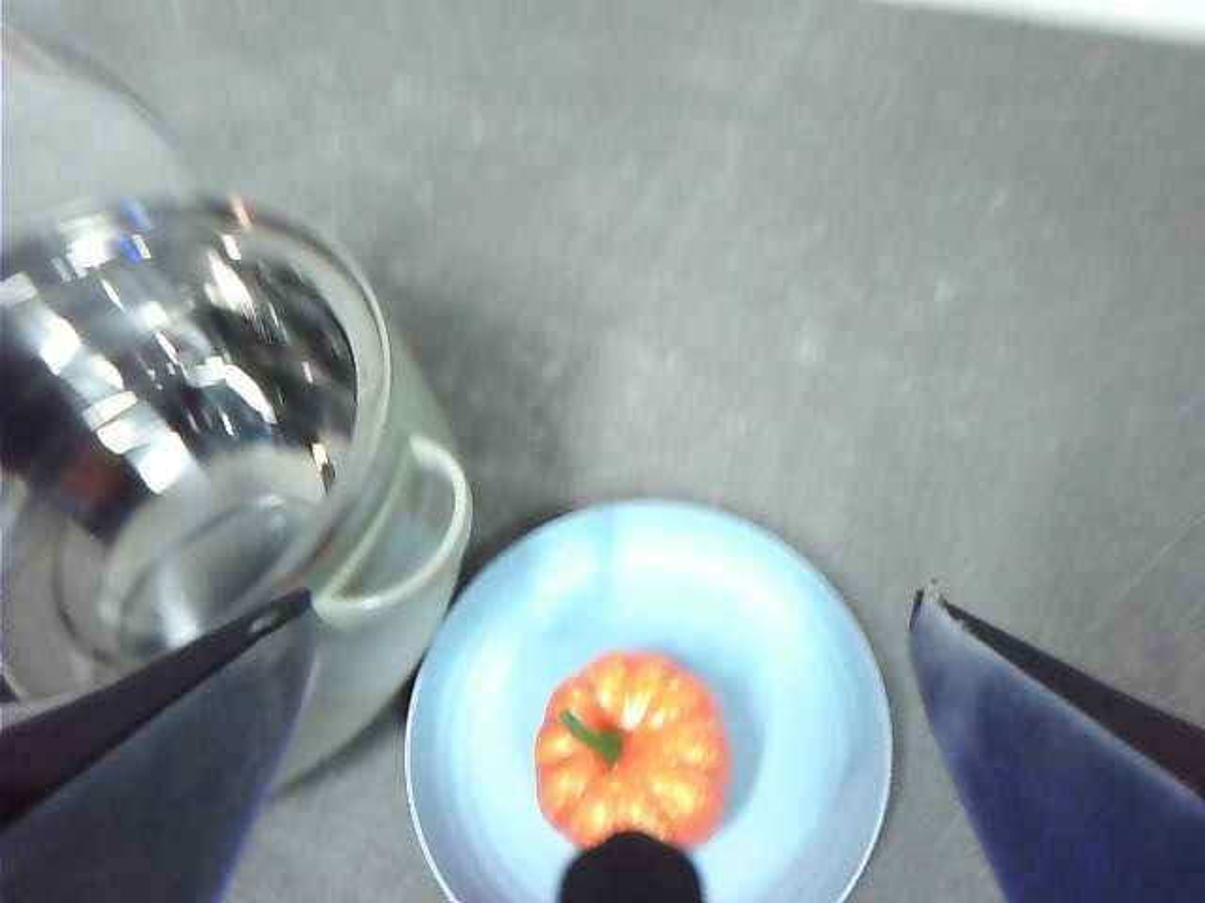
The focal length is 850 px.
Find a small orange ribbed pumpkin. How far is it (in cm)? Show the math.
Location: (631, 751)
Edge pixels: (535, 749), (727, 749)
Apparent span = 727 - 535 = 192 px
Real span ≈ 7.2 cm
Distance = focal length * real span / apparent span = 850 * 7.2 / 192 = 31.9 cm
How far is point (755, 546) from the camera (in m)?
0.392
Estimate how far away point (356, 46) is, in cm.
67.1
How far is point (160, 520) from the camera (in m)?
0.437
